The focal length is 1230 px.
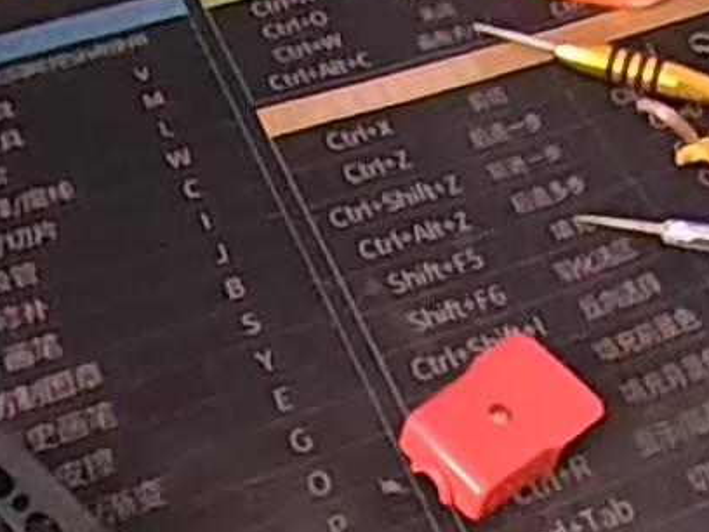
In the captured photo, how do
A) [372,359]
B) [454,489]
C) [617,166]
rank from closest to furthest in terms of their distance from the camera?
[454,489], [372,359], [617,166]

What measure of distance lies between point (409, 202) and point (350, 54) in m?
0.057

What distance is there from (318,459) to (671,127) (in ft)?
0.453

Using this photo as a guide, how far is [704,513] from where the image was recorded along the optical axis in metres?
0.271

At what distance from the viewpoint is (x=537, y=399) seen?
275mm

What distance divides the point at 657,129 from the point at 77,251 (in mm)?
158

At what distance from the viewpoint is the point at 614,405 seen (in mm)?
285

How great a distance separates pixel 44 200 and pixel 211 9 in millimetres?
81

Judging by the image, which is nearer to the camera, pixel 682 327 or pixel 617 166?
pixel 682 327

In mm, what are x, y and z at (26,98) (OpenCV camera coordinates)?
(-90, -46, 348)

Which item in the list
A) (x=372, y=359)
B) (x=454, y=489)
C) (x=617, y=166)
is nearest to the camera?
(x=454, y=489)

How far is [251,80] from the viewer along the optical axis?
0.349 m

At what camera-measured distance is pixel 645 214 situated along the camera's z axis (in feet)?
1.052

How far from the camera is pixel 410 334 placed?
0.298 metres

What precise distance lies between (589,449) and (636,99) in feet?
0.369

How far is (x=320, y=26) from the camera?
364mm

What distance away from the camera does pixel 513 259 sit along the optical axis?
31.2 cm

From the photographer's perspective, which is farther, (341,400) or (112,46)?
(112,46)

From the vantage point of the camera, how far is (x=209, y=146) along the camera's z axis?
0.334m

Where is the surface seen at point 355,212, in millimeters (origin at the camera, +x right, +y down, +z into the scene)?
(0, -14, 321)

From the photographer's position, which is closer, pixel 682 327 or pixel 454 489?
pixel 454 489

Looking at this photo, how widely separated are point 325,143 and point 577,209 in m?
0.070

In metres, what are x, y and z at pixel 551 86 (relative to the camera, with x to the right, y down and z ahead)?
(0.056, -0.051, 0.349)
